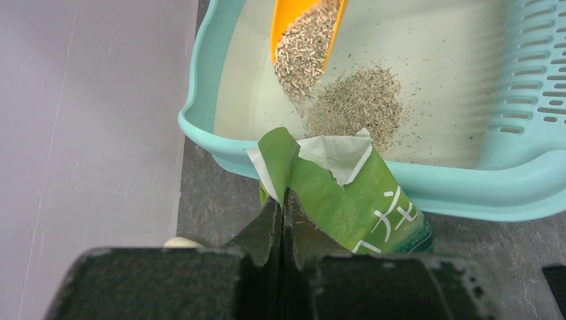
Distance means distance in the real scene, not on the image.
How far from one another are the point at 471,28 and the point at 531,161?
0.750 ft

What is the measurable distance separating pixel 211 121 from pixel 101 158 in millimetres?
229

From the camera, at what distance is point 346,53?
0.456 m

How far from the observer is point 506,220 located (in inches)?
9.43

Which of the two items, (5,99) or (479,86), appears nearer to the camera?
(479,86)

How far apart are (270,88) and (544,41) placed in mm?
377

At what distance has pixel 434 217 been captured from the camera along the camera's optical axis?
0.353 meters

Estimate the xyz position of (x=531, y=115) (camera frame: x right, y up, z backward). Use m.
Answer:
(0.201, 0.037, -0.236)

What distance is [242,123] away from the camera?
508mm

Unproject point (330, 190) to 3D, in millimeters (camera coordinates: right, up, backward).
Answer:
(27, -19, -182)

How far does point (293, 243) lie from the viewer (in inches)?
3.21

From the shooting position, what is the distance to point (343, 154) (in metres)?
0.199

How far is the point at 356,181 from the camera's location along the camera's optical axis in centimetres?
19.5

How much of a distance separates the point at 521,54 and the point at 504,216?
0.470ft

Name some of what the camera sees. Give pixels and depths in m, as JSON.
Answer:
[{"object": "scoop", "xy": [304, 40], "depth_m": 0.254}, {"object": "pouch", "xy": [348, 200], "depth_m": 0.190}]

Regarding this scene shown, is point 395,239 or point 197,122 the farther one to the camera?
point 197,122

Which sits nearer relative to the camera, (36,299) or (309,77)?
(309,77)

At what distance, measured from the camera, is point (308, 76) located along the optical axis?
25.9 centimetres
